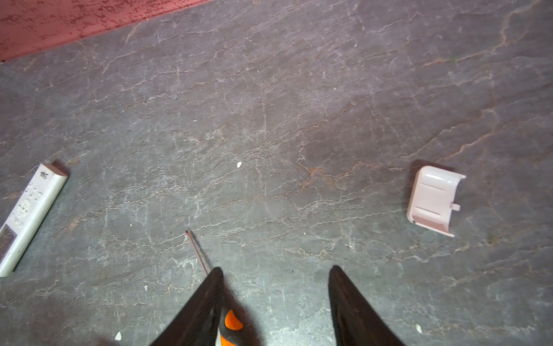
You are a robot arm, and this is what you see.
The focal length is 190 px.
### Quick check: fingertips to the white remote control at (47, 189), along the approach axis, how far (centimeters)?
Approx. 19.7 cm.

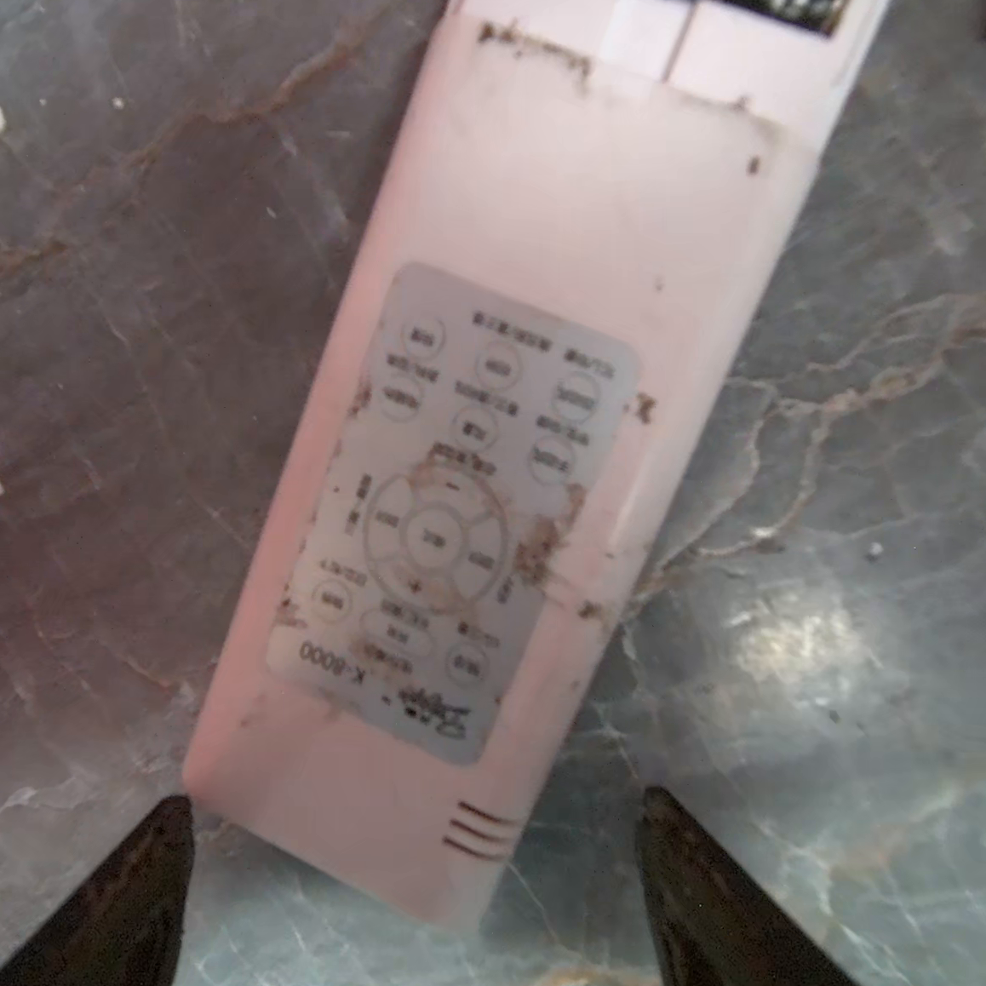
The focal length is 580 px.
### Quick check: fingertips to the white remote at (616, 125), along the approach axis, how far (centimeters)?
Approx. 2.8 cm.

